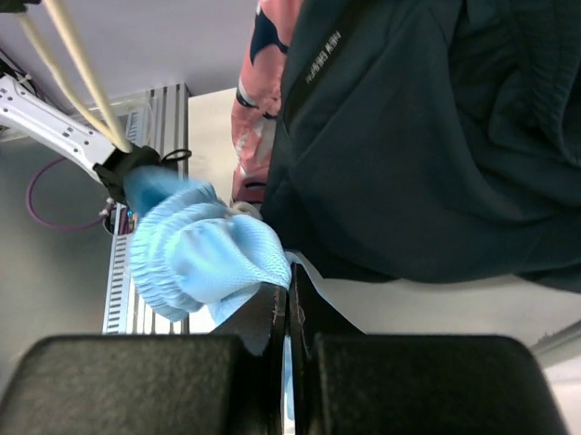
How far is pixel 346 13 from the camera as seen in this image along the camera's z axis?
0.697 ft

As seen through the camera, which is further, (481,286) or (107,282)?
(107,282)

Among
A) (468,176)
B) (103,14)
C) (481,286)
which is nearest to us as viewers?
(468,176)

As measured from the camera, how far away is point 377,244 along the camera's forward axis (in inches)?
15.34

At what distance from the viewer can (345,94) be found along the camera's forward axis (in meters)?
0.248

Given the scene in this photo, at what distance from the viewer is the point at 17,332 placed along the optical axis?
584 millimetres

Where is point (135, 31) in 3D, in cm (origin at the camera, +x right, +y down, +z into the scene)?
(-29.2, -35.1, 68.8)

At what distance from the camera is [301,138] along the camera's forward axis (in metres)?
0.291

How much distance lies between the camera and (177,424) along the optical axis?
30 millimetres

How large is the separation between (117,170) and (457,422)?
0.567 metres

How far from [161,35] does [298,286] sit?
73.8cm

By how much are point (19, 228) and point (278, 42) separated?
656 millimetres

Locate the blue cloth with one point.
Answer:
(200, 251)

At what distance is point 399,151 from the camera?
0.285 m

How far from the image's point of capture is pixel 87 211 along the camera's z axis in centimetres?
68.1

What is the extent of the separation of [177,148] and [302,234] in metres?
0.371

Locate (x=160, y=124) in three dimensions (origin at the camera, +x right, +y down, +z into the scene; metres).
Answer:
(-0.270, -0.192, 0.756)

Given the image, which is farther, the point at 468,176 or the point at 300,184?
the point at 300,184
